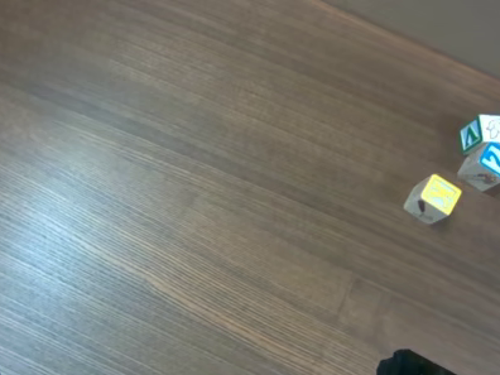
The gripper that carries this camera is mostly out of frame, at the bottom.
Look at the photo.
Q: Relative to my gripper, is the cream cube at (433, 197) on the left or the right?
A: Right.
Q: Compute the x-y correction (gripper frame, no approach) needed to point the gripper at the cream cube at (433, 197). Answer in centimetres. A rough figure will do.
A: 22 cm right and 7 cm down.
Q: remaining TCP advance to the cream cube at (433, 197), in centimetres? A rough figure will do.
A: 28 cm.
